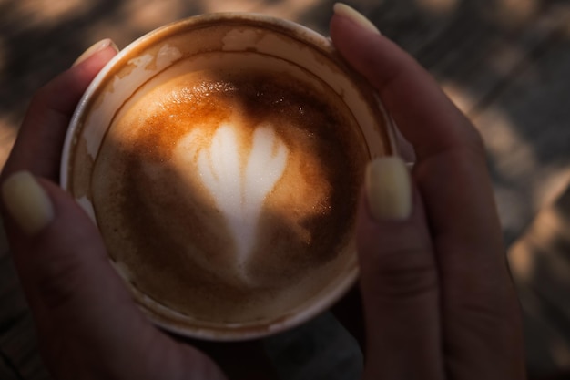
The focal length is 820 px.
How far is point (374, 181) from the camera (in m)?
0.200
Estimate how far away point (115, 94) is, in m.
0.228
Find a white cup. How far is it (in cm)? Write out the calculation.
Pixel: (189, 46)
Opposite edges: (203, 15), (249, 335)
Span in pixels = √((249 - 203)² + (335 - 15)²) = 323 px
Real span ≈ 8.9 cm
Distance from the camera = focal length × real span / span in pixels = 820 × 8.9 / 323 = 22.6 cm
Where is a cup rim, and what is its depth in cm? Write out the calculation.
Pixel: (183, 25)
Opposite edges: (180, 20), (273, 332)
Span in pixels = √((273 - 180)² + (332 - 20)²) = 326 px
Real span ≈ 8.6 cm
Distance from the camera = focal length × real span / span in pixels = 820 × 8.6 / 326 = 21.6 cm
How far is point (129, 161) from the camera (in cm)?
23.5
